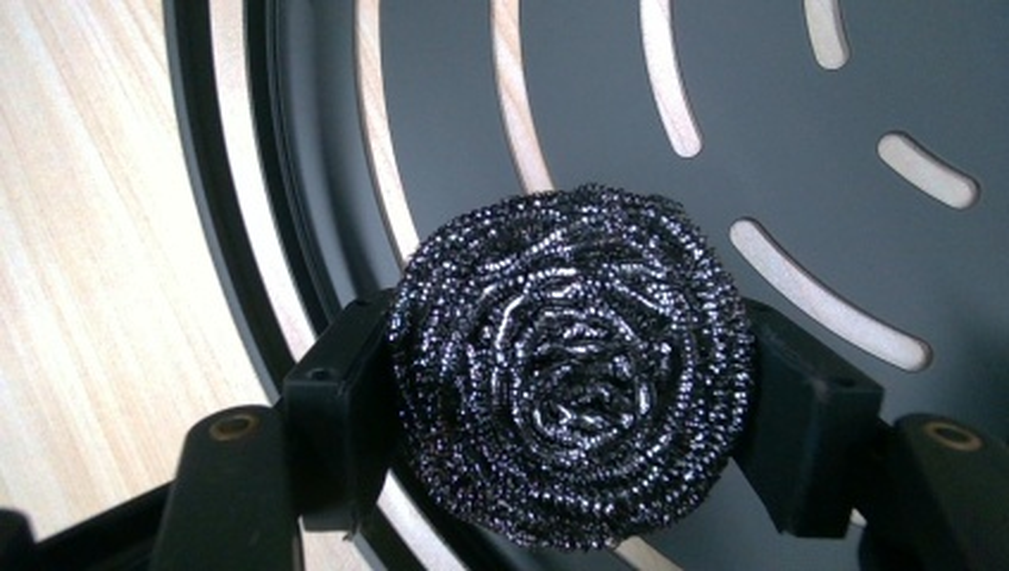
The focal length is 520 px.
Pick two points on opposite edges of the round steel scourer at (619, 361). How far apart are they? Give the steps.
Real span ≈ 4.6 cm
Edge pixels: (403, 399), (750, 339)
Span in the image = √((750 - 403)² + (399 - 339)²) = 352 px
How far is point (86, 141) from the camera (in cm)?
16.6
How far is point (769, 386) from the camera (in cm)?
7.3
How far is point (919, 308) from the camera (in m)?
0.126
